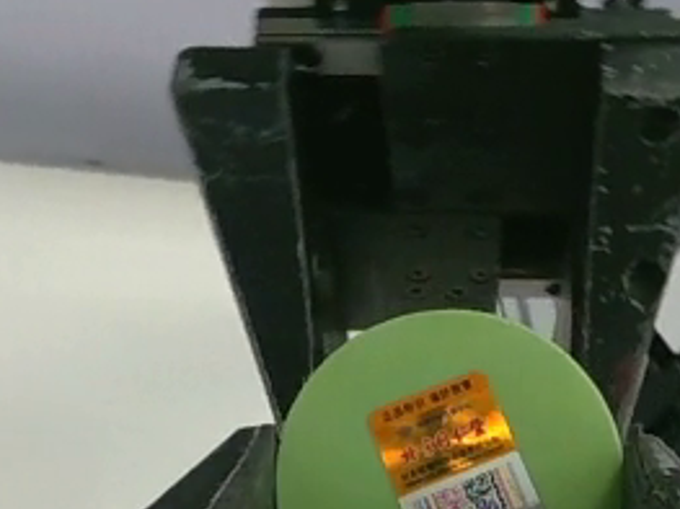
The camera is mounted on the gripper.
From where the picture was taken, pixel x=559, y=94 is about 19 centimeters away.
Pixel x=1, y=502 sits 57 centimeters from the camera.
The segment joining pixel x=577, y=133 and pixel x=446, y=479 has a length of 8 centimeters.
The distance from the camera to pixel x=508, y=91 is 19 centimeters.
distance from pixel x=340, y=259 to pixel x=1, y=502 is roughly 41 centimeters
